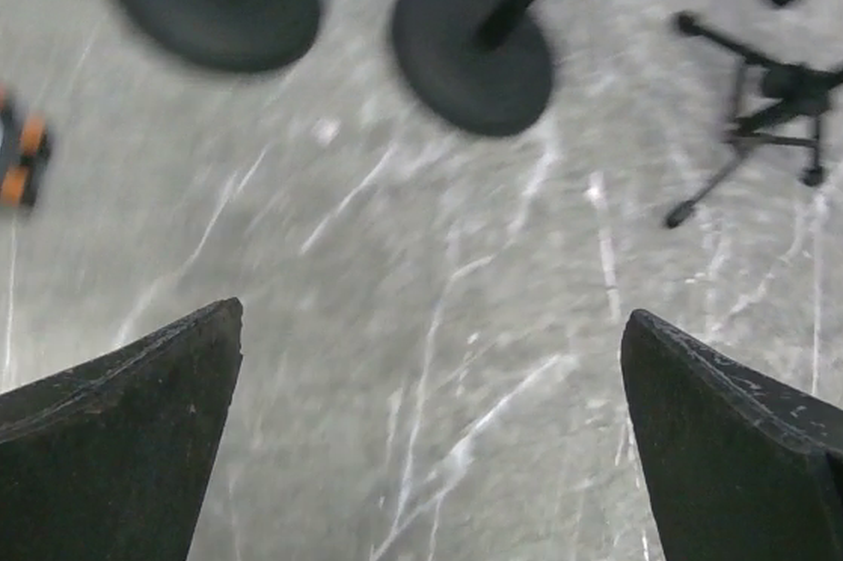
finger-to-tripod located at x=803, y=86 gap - 376 mm
